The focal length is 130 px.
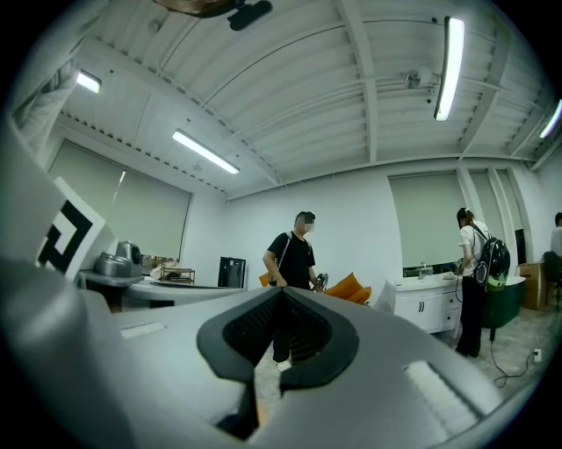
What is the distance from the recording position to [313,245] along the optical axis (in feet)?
7.390

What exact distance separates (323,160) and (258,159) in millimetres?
1181

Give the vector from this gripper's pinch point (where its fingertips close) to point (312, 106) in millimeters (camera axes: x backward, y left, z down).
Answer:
(-1181, -359, -1462)

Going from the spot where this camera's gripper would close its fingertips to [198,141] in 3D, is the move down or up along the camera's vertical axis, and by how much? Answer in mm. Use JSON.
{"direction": "up", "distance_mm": 1138}

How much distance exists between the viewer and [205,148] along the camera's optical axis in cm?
155.1

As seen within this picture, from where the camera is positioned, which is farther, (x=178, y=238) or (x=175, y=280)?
(x=178, y=238)

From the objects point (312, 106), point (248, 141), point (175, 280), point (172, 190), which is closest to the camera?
point (312, 106)

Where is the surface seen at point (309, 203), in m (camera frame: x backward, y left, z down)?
(-2.484, -0.504, -0.372)

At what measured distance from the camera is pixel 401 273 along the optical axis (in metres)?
1.459

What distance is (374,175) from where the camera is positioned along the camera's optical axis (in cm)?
196.8

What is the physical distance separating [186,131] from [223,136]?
68.8 cm

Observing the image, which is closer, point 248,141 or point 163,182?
point 248,141

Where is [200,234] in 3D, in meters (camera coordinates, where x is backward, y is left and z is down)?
(-3.074, 2.110, 0.312)

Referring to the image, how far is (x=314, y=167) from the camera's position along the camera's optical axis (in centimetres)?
242.4

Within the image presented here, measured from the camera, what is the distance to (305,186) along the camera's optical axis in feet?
8.579

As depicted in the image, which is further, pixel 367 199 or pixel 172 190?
pixel 172 190

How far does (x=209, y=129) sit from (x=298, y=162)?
62.80 inches

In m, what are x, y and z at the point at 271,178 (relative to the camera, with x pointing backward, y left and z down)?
(-2.594, 0.228, -0.890)

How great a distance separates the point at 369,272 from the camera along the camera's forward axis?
1709 mm

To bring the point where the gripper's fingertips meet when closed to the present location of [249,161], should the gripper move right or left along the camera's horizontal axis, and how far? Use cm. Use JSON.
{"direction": "left", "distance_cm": 56.1}

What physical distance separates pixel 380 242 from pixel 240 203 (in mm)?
3288

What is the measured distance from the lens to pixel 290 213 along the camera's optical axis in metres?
2.639

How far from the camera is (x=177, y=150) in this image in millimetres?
1945

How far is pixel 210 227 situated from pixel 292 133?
9.851ft

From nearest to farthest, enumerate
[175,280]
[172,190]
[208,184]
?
[175,280]
[172,190]
[208,184]

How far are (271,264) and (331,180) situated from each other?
1.972 meters

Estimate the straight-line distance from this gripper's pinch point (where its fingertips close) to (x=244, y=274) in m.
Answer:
2.972
